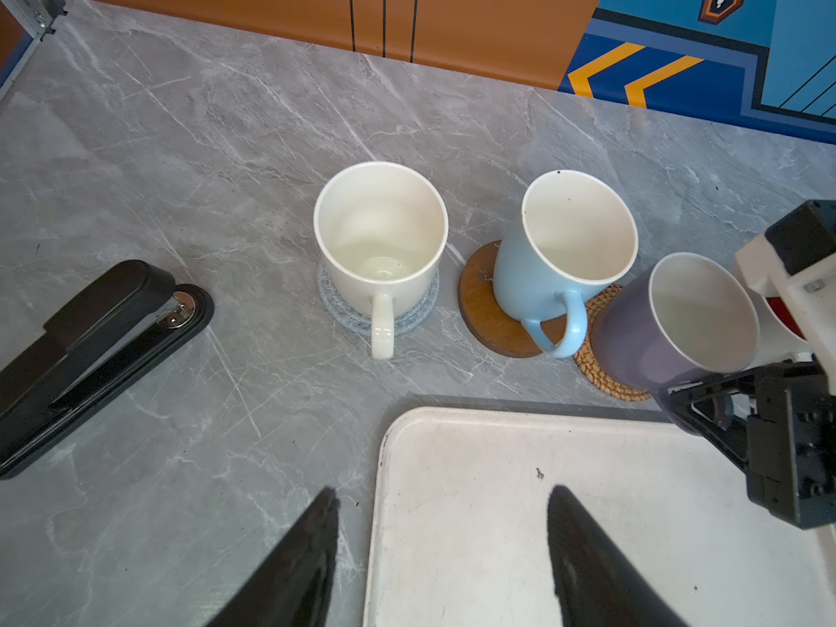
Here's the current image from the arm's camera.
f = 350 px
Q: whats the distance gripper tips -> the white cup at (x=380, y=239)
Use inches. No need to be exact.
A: approx 9 in
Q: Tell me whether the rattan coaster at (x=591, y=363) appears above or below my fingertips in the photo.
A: above
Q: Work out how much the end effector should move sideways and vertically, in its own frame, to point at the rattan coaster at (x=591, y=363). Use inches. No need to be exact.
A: 5 in right; 4 in down
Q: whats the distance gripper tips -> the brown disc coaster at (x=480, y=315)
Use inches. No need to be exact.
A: approx 9 in
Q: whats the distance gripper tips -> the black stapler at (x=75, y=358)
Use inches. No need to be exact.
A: approx 10 in
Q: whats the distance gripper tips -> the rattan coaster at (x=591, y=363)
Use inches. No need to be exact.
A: approx 10 in
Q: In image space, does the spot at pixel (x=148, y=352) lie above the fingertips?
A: yes
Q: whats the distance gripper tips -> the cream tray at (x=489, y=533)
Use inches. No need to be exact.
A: approx 8 in
